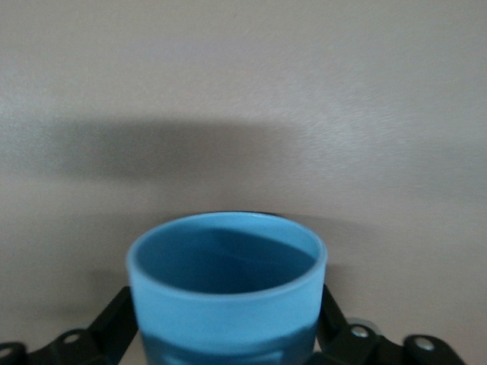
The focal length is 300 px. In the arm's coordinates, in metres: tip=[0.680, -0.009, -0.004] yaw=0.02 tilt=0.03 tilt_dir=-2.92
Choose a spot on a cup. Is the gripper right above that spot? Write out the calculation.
Cup: pixel (228, 285)
Spot straight below the gripper: (225, 290)
Error right in the picture ≈ 0.001 m
Error up in the picture ≈ 0.005 m
Picture right, in the arm's axes = (cos(yaw), sin(yaw)) = (cos(0.02), sin(0.02)) = (1.000, 0.020)
Picture up, in the arm's axes = (-sin(yaw), cos(yaw)) = (-0.020, 1.000)
Move = error right × picture right + error up × picture up = 0.001 × (1.000, 0.020) + 0.005 × (-0.020, 1.000) = (0.001, 0.005) m
Goal = tip + move = (0.680, -0.009) + (0.001, 0.005) = (0.681, -0.004) m
Length of the move = √(0.001² + 0.005²) = 0.005 m
Lined up (within 0.02 m)? 0.005 < 0.02, so yes
